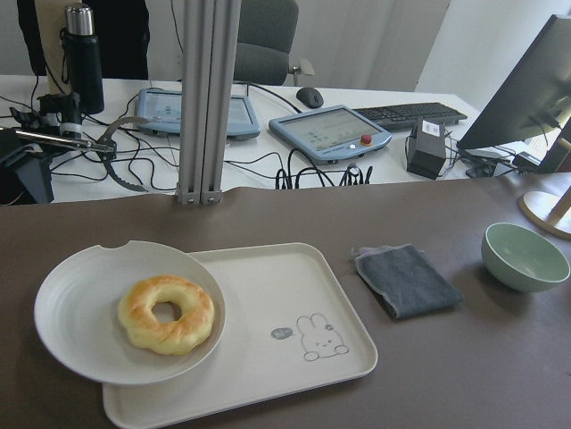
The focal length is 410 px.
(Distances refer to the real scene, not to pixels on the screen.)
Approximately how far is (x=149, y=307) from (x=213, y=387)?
0.11m

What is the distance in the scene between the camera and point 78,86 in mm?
968

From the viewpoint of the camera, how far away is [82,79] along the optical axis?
95.8 cm

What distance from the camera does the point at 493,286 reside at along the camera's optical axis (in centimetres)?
65.7

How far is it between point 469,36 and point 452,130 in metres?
1.16

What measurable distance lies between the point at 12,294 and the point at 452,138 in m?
1.24

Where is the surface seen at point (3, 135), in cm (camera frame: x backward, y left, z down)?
(-66.8, 45.8, -13.2)

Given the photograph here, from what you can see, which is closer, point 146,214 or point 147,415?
point 147,415

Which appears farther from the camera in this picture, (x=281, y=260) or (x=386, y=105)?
(x=386, y=105)

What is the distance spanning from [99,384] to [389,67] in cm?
243.3

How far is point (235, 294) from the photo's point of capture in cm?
54.0

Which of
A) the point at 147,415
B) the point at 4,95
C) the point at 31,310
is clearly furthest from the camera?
the point at 4,95

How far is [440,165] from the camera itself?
1.08 meters

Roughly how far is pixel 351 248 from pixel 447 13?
1.93 metres

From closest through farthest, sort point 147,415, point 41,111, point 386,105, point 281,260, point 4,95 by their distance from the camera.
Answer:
point 147,415 → point 281,260 → point 41,111 → point 4,95 → point 386,105

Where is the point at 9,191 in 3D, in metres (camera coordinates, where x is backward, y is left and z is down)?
(-0.654, 0.438, -0.040)

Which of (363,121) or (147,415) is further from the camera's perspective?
(363,121)

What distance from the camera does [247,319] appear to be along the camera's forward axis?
51.3cm

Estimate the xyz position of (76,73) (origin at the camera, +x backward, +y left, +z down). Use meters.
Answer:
(-0.949, 0.481, -0.328)

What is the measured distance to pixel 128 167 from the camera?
879 millimetres

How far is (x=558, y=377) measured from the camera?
54.5 centimetres

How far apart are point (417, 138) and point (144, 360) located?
0.92 m

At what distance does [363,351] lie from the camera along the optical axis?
20.11 inches
